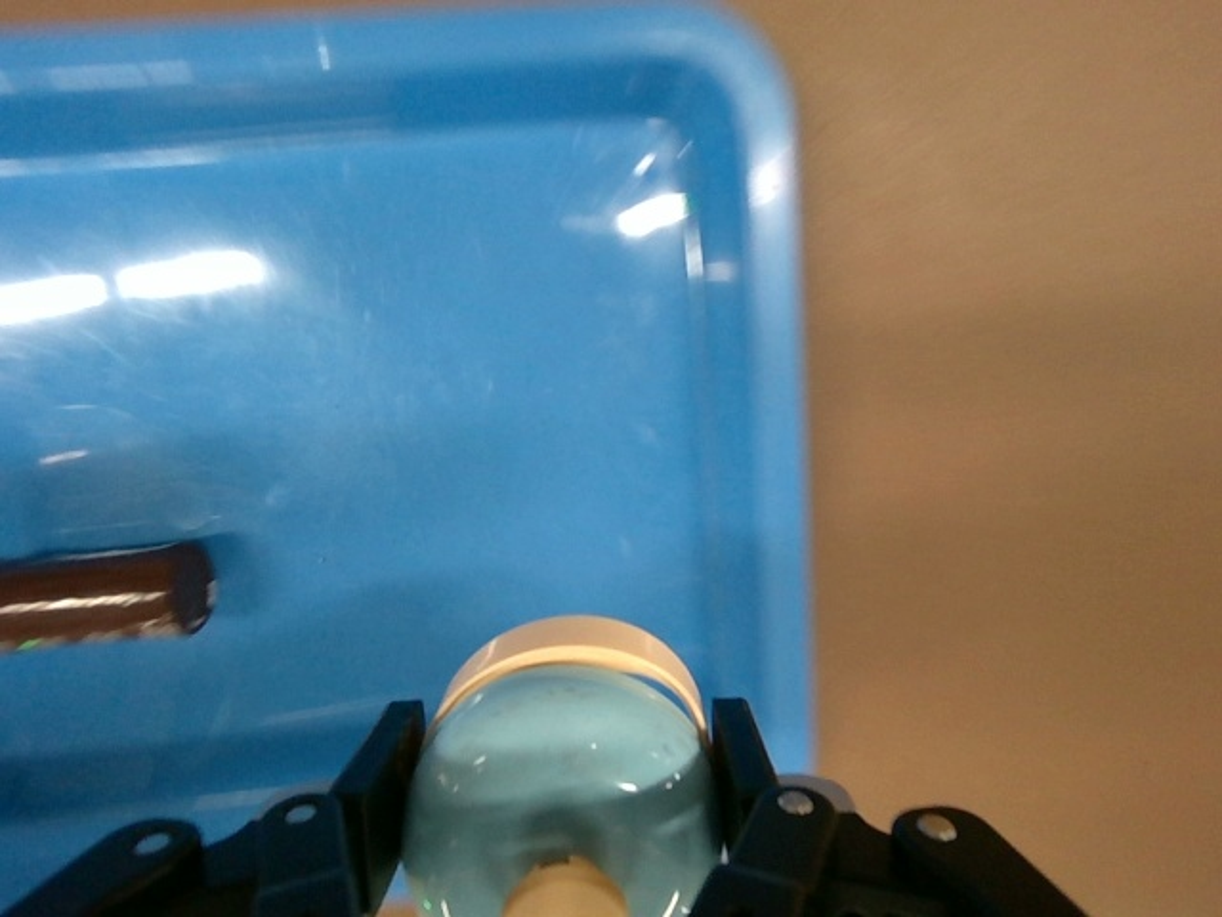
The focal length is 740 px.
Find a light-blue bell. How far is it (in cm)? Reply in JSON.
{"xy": [566, 767], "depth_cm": 12.3}
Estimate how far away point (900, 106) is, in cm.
23.4
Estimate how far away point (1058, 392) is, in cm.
25.6
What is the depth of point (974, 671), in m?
0.275
